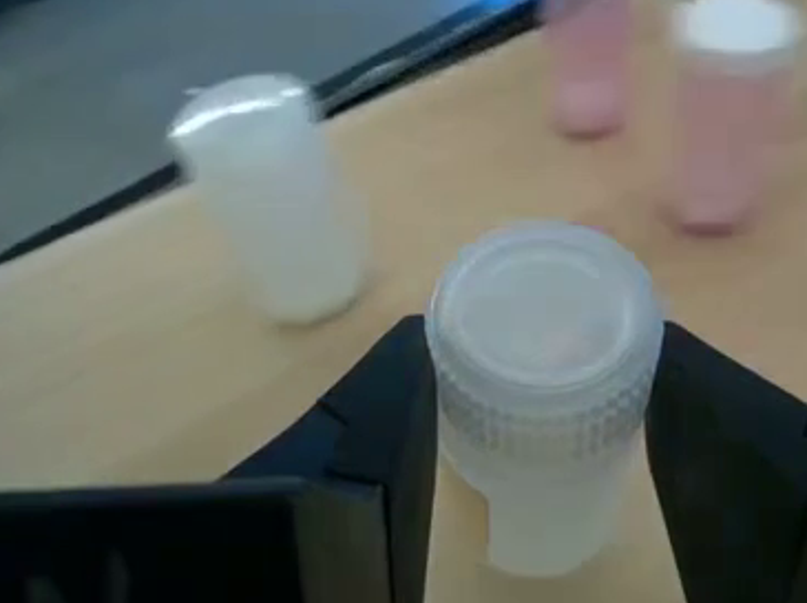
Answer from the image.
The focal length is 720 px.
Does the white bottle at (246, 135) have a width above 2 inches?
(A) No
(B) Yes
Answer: A
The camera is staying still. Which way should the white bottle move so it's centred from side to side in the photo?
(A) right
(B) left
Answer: A
